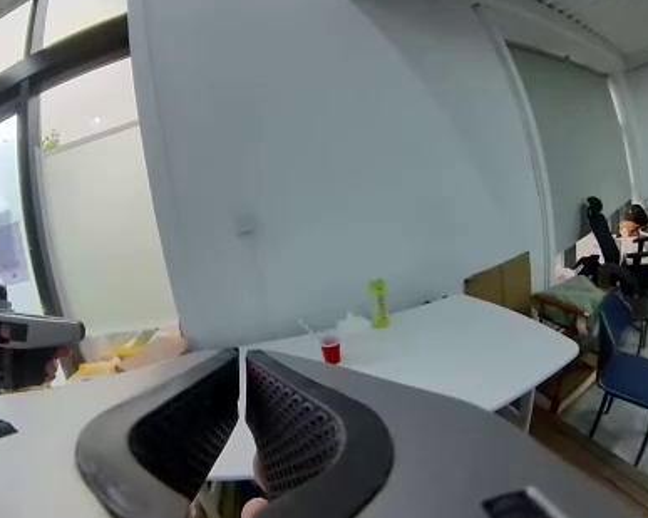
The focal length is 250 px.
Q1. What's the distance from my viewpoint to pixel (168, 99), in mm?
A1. 805 mm

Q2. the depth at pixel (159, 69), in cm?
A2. 76.7 cm

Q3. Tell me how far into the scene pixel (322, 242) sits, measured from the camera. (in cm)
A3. 110.5 cm

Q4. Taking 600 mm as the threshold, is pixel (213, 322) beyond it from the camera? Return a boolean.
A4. true

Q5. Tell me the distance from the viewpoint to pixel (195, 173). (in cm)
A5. 89.3 cm

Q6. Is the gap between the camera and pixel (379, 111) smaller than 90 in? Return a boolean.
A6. true

